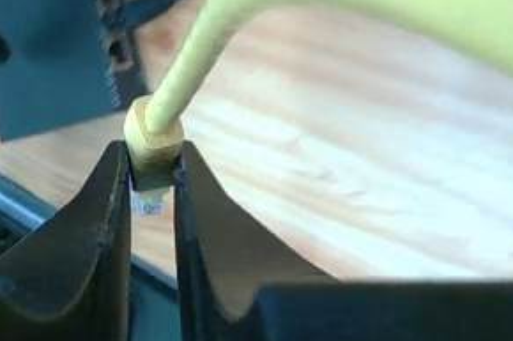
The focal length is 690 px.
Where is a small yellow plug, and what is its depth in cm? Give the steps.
Position in the image: (154, 149)
Edges: (128, 150), (181, 150)
Size in pixels = 181 − 128 = 53 px
True size ≈ 1.0 cm
Depth = focal length × true size ÷ size in pixels = 690 × 1.0 ÷ 53 = 13.0 cm
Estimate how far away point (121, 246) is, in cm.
11.0
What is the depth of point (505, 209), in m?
0.225
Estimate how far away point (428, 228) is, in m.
0.244
